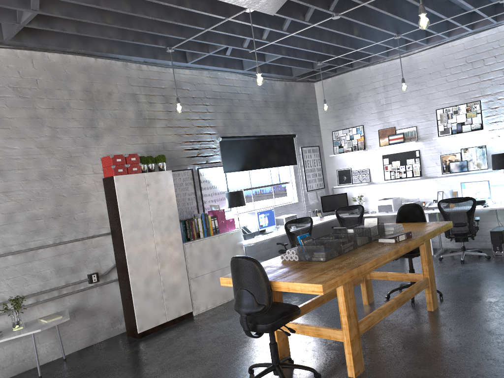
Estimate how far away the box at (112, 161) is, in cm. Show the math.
Endpoints: (101, 162), (125, 158)
True span ≈ 30.4 cm
Span in the image = √((125 - 101)² + (162 - 158)²) = 24 px
Focal length ≈ 440 px
Distance = focal length × true span / span in the image = 440 × 30.4 / 24 = 557.3 cm
